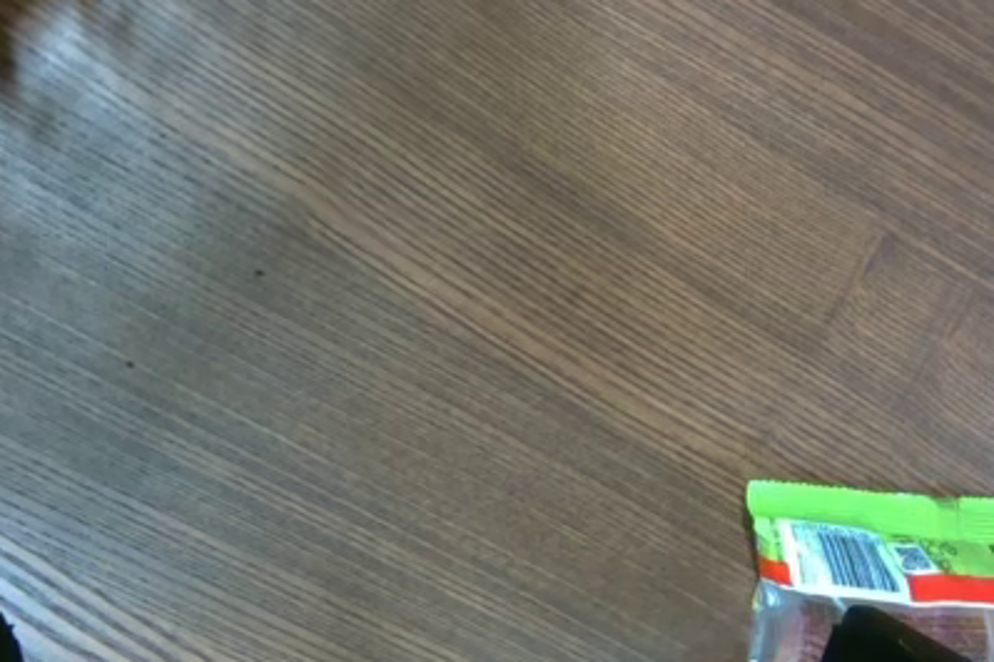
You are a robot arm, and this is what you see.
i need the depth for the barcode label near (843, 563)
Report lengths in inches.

From the lens, the barcode label near (843, 563) is about 10.1 inches away.

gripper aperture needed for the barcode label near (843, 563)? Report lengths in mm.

Side to side, the width of the barcode label near (843, 563) is about 22 millimeters.

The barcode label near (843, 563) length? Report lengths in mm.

At full length, the barcode label near (843, 563) measures close to 37 millimeters.

